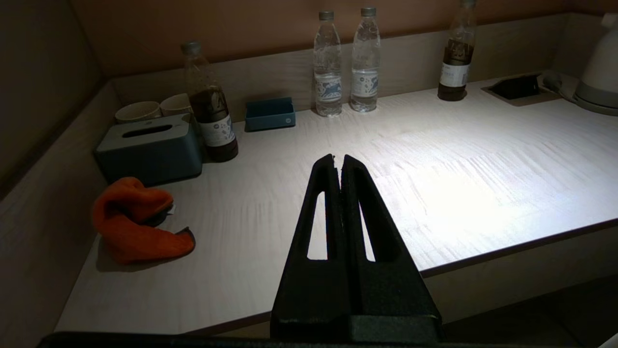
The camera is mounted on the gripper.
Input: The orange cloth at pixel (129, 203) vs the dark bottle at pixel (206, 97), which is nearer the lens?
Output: The orange cloth
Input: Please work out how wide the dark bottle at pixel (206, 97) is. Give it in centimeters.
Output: 6.2 cm
